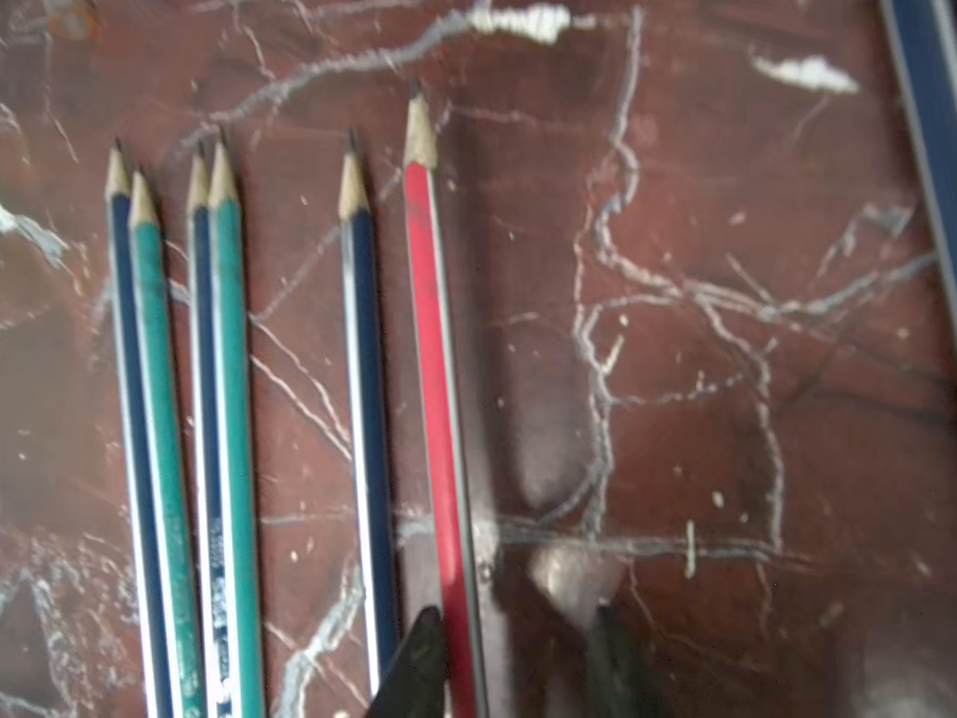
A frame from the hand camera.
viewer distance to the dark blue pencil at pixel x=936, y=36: 7.6 centimeters
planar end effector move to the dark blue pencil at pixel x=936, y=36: right: 6.1 centimeters, up: 9.0 centimeters
